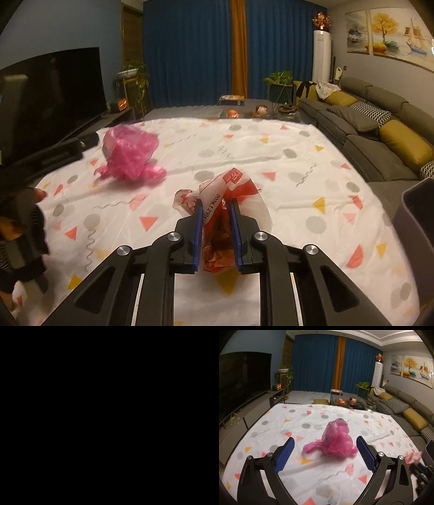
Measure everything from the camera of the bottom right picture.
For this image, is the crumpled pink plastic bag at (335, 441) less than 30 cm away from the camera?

Yes.

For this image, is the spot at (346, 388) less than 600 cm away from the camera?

Yes.

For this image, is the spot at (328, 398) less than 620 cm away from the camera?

Yes.

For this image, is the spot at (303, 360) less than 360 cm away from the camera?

Yes.

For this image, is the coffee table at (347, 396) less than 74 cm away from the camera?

No.

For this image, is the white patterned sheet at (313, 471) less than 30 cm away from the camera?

Yes.

